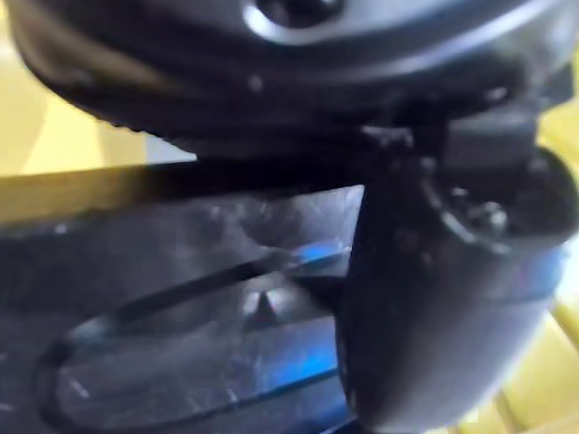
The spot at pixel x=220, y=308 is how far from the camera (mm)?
75 mm
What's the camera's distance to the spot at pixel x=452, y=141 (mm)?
51 mm
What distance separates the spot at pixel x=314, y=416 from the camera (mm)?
113 mm
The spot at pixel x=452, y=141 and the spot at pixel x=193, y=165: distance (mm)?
51 mm
